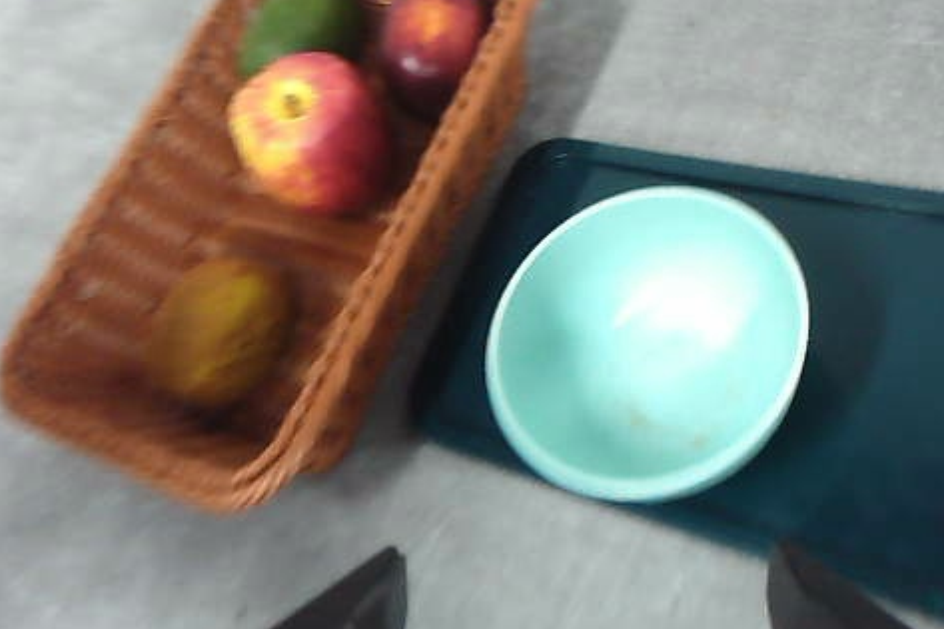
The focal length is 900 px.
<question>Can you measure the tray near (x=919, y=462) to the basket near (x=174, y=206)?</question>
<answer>Looks like 0.385 meters.</answer>
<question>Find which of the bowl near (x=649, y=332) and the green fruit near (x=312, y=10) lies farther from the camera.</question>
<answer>The green fruit is further away.</answer>
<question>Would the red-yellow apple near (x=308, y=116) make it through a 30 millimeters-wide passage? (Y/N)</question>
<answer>N</answer>
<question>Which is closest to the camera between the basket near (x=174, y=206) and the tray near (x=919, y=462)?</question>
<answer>The tray is the nearer one.</answer>
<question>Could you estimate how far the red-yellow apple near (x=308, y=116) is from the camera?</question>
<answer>Close to 0.411 meters.</answer>
